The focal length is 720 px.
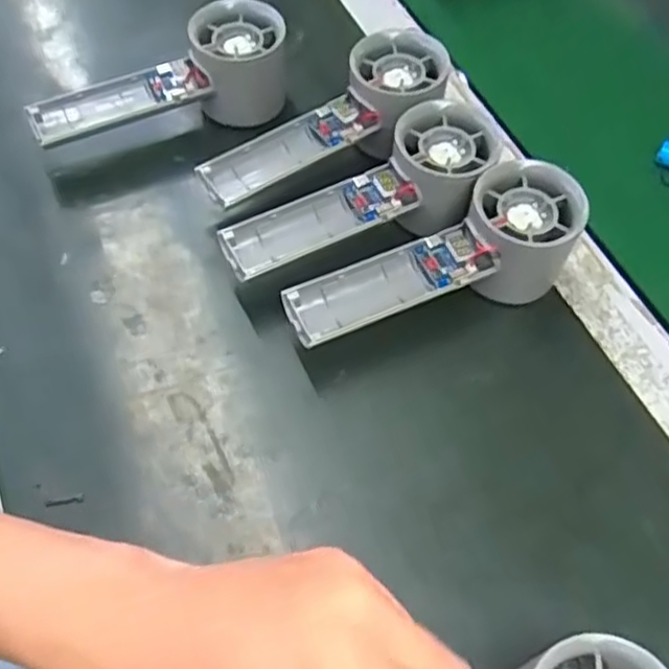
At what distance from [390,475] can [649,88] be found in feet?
1.923

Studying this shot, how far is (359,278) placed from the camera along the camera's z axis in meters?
0.371

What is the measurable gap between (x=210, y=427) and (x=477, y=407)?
0.436ft

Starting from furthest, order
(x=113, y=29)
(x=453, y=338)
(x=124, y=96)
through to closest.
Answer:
(x=113, y=29)
(x=124, y=96)
(x=453, y=338)

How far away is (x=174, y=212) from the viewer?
42.2cm

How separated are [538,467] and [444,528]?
2.15 inches

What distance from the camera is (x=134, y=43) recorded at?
1.668 feet

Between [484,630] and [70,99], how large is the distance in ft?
1.178

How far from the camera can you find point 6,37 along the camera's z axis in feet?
1.586

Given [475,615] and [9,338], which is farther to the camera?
[9,338]

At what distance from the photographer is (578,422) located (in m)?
0.358

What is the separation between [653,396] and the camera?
37.2 centimetres

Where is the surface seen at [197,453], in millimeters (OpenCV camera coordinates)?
(-65, 56, 346)

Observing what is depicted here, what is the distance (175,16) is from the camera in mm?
509

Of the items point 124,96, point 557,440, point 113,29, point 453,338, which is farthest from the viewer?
point 113,29

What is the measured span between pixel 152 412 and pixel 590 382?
0.222 meters

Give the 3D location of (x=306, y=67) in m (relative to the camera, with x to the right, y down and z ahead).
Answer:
(-0.020, -0.197, 0.529)

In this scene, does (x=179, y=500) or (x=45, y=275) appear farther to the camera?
(x=45, y=275)

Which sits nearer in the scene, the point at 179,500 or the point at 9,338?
the point at 179,500

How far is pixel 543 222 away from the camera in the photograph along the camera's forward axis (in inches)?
14.63

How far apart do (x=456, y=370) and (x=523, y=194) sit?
99 millimetres

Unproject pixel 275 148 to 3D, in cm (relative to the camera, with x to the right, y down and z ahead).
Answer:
(-3.4, -10.8, 41.9)

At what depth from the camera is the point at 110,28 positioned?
0.509 meters
